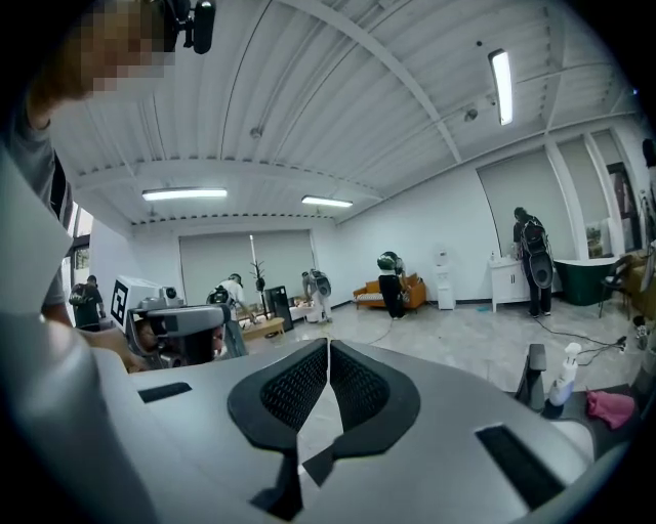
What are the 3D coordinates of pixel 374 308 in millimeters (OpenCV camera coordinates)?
(1185, 1169, 3867)

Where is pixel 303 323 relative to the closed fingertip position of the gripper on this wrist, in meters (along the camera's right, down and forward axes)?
(-0.628, 1.459, 3.609)

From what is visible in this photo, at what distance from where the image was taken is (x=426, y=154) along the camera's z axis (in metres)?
2.146

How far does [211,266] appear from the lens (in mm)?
3134

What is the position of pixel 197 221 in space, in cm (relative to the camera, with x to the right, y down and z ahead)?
(-301.0, -97.0, 284.2)

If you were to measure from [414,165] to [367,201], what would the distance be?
1609 mm

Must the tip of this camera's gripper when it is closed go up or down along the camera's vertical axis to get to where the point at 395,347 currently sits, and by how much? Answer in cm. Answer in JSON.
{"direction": "down", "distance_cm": 111.1}

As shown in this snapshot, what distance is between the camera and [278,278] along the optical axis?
403.4 cm

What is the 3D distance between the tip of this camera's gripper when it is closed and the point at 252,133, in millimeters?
2141

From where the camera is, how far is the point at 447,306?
2.574 m

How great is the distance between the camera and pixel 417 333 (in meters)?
2.106

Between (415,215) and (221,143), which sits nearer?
(221,143)

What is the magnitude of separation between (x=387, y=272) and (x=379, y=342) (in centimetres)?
121.5

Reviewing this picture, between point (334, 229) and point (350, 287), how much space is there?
2013 millimetres

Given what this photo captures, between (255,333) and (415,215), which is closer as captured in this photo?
(255,333)

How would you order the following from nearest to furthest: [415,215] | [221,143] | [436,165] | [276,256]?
1. [221,143]
2. [436,165]
3. [415,215]
4. [276,256]

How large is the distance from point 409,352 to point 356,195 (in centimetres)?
348.0

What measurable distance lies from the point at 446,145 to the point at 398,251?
2.485 m

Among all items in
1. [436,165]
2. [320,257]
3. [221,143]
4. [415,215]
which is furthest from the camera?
[320,257]

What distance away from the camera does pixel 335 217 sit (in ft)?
16.690

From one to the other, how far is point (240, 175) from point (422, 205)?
351.5 cm

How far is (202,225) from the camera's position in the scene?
2.951 meters

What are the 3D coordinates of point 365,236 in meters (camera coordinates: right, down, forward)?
(1.052, -0.785, 4.389)

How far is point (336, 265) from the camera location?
16.407ft

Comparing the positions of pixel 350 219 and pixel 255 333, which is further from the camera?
pixel 350 219

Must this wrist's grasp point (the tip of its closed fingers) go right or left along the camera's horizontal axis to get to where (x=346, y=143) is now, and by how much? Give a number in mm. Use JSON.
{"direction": "right", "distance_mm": 256}

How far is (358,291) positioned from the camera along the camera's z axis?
14.093ft
